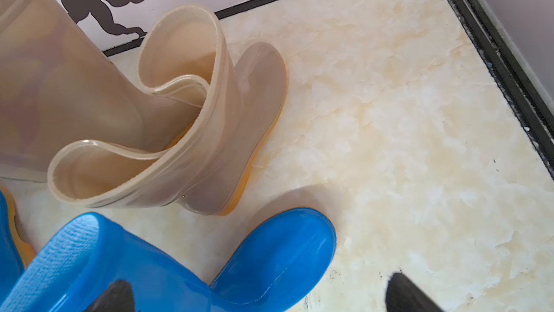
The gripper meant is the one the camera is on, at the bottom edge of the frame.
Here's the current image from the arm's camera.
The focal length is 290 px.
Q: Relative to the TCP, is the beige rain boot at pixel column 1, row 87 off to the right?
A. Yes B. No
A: B
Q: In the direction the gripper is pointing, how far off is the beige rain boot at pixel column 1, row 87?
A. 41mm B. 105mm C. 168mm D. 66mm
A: C
